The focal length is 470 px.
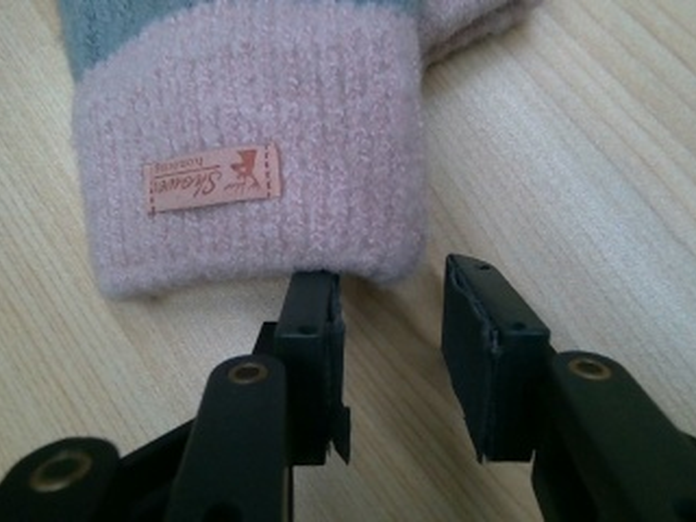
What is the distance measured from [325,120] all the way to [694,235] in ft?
0.294

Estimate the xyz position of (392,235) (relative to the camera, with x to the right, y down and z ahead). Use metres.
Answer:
(0.009, -0.005, 0.096)

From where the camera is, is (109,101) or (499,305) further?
(109,101)

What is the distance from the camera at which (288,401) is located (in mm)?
66

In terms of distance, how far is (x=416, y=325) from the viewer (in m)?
0.112

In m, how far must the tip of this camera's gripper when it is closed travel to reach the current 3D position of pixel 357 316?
0.010

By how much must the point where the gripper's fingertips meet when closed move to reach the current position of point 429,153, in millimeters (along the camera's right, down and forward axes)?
(10, -33, 4)

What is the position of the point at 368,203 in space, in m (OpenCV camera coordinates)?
(0.004, -0.012, 0.096)

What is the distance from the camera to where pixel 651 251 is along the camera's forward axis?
0.359 feet

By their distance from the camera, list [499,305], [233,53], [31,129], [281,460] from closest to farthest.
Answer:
[281,460]
[499,305]
[233,53]
[31,129]

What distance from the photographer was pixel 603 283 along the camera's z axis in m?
0.110

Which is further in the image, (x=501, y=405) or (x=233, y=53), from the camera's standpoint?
(x=233, y=53)

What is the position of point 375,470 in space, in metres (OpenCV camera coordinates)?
(0.006, 0.049, 0.109)

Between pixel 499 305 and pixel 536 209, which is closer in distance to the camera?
pixel 499 305

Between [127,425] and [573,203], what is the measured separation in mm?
120

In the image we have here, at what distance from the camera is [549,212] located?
4.42 inches

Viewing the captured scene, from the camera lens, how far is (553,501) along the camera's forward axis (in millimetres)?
66

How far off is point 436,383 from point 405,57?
7.2 cm

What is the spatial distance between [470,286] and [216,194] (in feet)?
0.180

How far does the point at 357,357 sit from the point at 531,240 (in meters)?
0.050

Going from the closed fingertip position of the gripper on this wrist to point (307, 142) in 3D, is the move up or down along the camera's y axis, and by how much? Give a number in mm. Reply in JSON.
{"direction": "up", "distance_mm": 31}

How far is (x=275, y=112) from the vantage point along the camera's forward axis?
97 mm

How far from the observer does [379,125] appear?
95 mm

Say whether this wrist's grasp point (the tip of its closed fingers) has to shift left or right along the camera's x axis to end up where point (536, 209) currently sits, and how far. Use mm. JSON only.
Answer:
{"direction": "right", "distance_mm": 35}

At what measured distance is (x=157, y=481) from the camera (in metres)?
0.065

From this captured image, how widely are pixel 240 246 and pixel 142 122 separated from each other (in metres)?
0.036

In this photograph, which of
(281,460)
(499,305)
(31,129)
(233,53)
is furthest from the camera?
(31,129)
